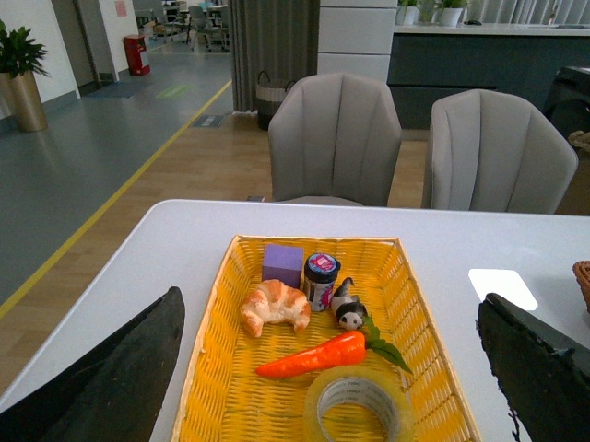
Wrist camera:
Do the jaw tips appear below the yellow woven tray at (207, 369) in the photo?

no

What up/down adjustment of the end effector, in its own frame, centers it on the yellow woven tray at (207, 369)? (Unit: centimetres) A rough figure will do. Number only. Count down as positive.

27

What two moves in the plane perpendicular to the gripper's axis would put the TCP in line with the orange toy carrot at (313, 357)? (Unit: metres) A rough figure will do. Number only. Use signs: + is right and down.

0.01, 0.29

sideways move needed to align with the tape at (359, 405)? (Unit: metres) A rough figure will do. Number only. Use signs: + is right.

0.07

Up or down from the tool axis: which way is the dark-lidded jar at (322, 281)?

down

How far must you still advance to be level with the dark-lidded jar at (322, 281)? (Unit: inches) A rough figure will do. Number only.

13

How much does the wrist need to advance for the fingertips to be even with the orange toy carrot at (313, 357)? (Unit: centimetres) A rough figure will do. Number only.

23

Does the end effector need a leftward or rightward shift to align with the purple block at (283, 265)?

left

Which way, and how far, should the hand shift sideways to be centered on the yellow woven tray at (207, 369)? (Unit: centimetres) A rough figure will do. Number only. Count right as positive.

-10

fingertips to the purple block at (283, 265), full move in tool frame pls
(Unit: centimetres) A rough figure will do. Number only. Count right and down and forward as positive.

-2, 25, 36

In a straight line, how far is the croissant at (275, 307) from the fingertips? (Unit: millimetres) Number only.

410

